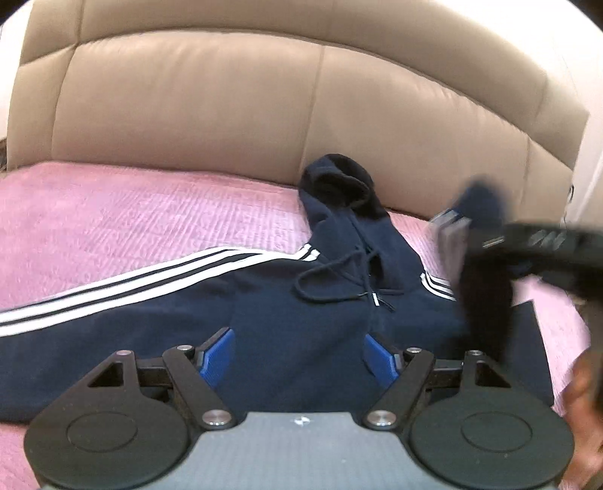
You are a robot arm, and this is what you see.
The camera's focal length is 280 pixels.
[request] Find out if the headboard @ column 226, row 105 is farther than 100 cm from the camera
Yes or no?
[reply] No
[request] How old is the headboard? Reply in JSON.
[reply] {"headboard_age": null, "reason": "can't tell from a photo"}
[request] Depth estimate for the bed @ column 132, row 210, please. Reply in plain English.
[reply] The range from the camera to the bed @ column 132, row 210 is 45.1 cm.
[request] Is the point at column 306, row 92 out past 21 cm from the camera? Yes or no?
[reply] Yes
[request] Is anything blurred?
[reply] Yes, the right side, from motion
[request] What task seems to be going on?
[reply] Folding or arranging a garment
